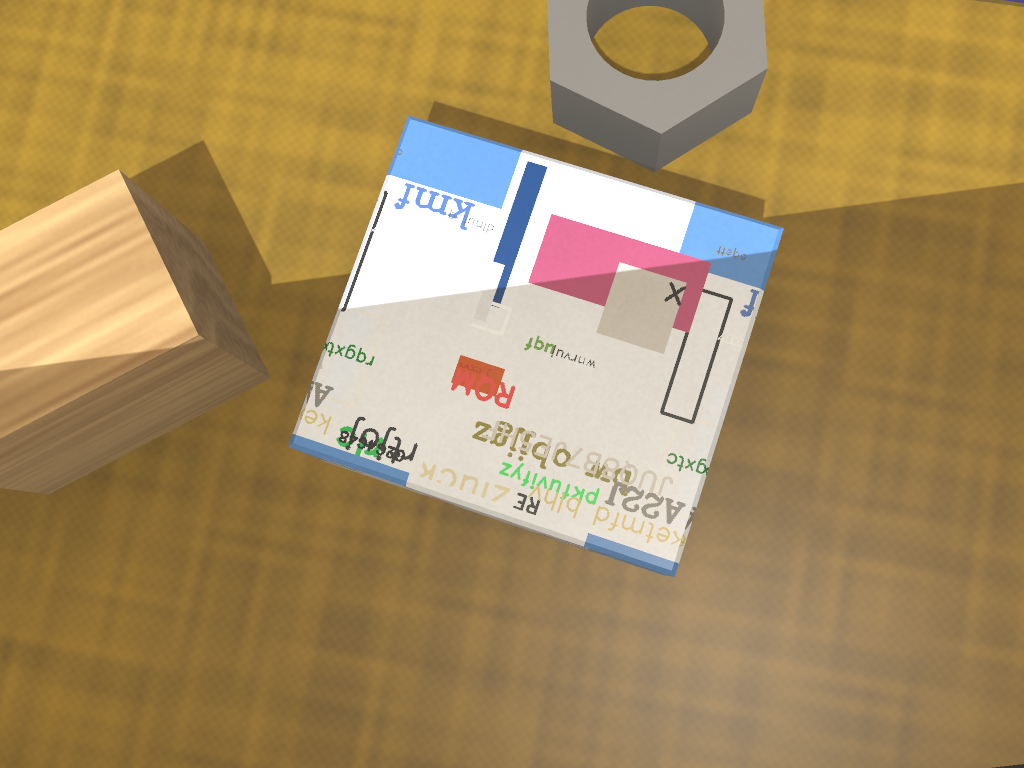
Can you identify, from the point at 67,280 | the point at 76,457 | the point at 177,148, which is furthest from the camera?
the point at 177,148

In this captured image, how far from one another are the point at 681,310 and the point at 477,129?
65 millimetres

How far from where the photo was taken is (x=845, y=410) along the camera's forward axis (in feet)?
0.700

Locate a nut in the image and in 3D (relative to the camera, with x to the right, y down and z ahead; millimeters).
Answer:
[662,107], at (27, -49, 203)

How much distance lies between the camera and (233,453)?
21.9cm

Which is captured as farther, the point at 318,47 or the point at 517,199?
the point at 318,47

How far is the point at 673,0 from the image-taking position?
0.224 m

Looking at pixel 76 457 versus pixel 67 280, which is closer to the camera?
pixel 67 280

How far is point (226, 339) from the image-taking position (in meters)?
0.199

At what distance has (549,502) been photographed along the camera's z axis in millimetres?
184

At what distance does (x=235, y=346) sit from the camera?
20.4cm

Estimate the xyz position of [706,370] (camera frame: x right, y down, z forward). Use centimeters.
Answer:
(3.1, -0.2, 18.5)

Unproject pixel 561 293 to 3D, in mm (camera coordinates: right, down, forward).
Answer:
(8, -15, 189)

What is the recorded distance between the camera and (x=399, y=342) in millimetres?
189

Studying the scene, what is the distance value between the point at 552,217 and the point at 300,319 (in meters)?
0.059

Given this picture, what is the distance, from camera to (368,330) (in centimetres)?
19.0

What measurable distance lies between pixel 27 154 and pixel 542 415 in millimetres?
123

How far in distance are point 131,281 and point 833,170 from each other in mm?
130
